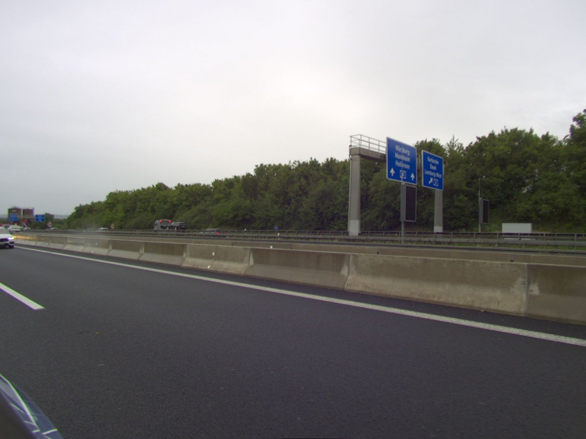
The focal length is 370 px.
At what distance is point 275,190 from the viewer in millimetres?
63866

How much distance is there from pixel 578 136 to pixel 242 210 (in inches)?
1986

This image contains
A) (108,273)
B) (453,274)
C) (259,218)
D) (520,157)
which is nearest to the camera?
(453,274)

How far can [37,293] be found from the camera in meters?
8.48

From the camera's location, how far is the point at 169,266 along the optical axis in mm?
13448

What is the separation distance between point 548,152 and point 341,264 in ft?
136

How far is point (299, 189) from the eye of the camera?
62806 millimetres

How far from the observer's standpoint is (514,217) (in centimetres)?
3949

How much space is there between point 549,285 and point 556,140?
46.3 meters

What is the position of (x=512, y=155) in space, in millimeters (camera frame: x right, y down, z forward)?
(25871, -7391, 41921)

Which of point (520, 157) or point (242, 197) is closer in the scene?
point (520, 157)

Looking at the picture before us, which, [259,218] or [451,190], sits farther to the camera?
[259,218]

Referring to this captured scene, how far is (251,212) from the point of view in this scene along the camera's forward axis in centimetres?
6826

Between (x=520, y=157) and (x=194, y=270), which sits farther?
(x=520, y=157)

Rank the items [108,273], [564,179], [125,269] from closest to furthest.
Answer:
[108,273], [125,269], [564,179]

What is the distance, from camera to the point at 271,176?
71.1m

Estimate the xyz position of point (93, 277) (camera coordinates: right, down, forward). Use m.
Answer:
(-5.92, 1.66, 11.17)

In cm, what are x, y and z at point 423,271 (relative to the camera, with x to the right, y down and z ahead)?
(249, 98, 688)

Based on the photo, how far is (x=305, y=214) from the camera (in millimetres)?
58123

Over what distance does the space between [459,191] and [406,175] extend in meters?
13.5

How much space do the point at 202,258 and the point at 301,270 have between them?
449 cm

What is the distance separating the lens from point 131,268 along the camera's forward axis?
13348 mm

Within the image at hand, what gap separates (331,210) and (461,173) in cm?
1861
